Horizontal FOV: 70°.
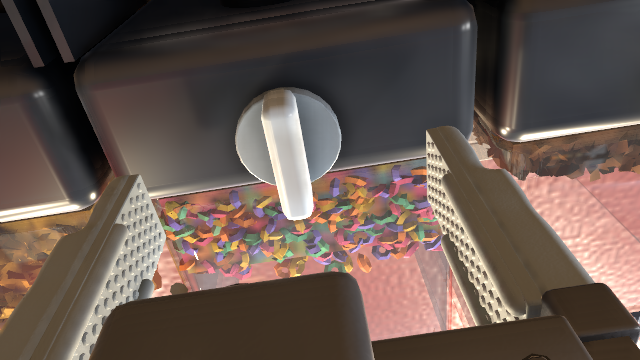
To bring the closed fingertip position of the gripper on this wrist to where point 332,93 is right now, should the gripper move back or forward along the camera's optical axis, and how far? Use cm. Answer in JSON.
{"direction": "forward", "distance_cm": 2.1}

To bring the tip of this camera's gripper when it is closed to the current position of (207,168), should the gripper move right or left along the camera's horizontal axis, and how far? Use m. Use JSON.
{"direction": "left", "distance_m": 0.037}

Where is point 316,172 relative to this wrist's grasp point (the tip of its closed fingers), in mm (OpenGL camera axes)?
(9, 5, -31)

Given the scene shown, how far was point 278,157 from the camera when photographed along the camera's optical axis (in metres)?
0.16

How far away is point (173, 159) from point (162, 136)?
0.036 ft

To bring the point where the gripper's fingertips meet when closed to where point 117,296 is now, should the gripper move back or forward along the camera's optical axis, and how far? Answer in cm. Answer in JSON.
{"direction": "back", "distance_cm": 3.5}

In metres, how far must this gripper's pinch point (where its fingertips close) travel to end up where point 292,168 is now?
0.008

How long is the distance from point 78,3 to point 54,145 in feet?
0.19

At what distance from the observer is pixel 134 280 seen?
0.444ft

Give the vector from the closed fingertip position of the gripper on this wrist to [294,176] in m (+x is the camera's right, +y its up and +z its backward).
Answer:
(0.001, 0.003, -0.006)

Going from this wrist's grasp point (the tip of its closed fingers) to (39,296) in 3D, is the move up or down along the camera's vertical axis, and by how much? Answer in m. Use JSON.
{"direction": "down", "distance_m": 0.025}

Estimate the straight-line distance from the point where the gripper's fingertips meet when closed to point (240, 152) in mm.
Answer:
34

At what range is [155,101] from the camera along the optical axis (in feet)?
0.58

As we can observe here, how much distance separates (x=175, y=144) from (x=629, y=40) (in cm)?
18.2

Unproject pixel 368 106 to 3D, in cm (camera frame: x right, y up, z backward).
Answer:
(1.9, 2.9, -18.3)

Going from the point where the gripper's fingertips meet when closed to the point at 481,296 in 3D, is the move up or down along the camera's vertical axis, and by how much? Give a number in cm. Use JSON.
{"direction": "down", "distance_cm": 2.7}

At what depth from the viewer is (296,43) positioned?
169 millimetres

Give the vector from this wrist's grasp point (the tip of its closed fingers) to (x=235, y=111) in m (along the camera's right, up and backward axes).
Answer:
(-0.023, 0.029, -0.023)

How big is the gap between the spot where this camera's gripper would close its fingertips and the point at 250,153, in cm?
3.2

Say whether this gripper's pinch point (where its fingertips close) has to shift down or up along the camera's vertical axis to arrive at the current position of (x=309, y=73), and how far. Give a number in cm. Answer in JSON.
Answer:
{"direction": "up", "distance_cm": 4.2}
